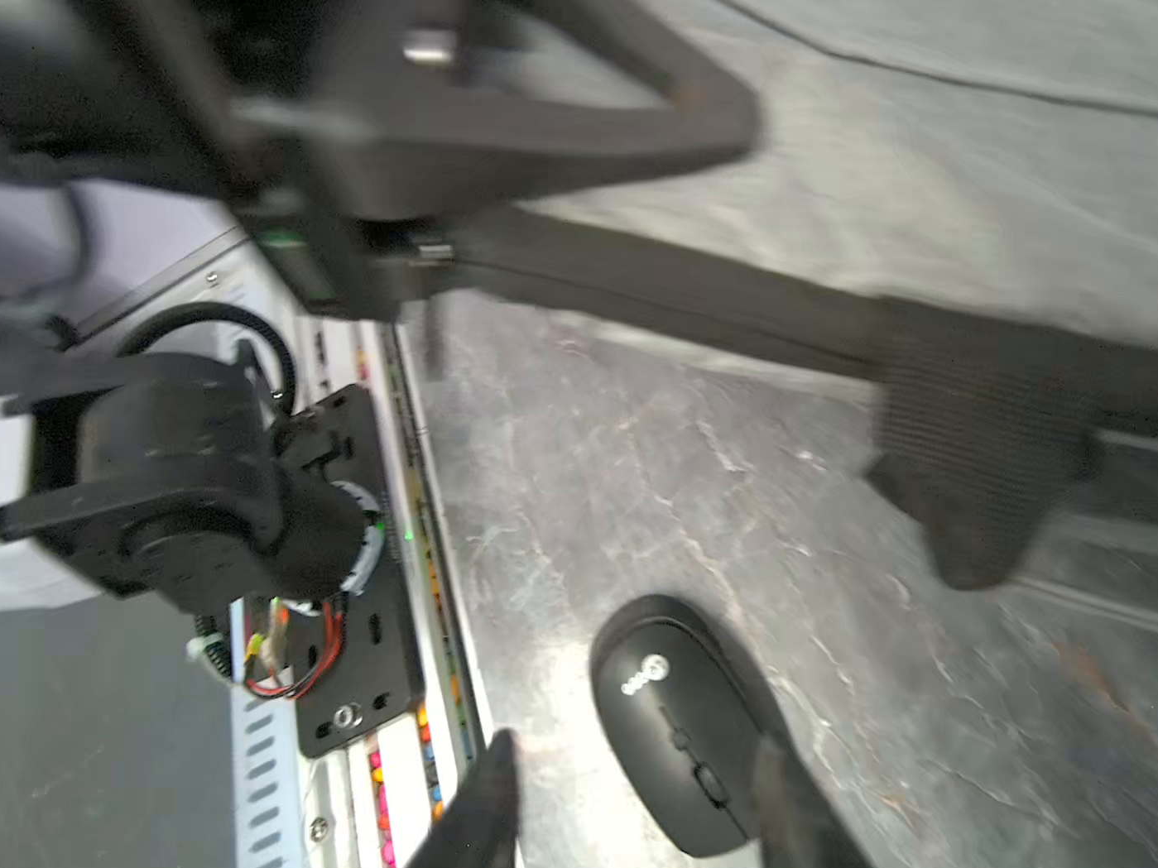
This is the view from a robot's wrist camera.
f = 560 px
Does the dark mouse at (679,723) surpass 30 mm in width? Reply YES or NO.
YES
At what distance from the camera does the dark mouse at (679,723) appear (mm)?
225 mm
